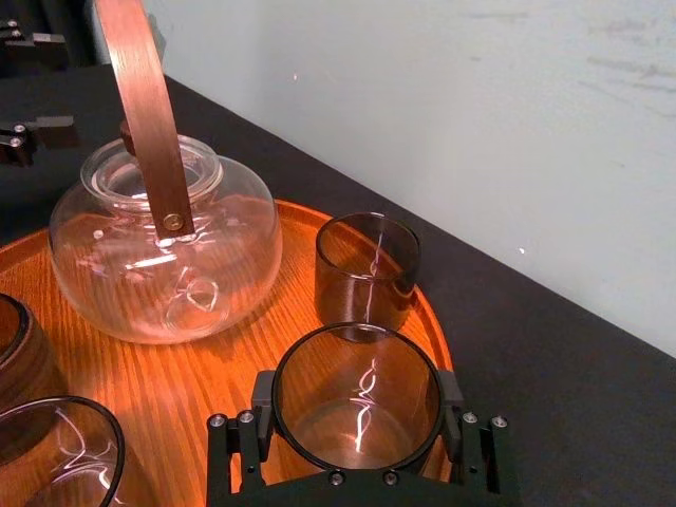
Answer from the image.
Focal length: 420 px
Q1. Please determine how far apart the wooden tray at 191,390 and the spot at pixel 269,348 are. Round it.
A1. 5 centimeters

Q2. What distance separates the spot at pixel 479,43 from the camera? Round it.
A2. 30 centimeters

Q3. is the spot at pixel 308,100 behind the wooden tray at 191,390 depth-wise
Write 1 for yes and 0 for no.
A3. 1

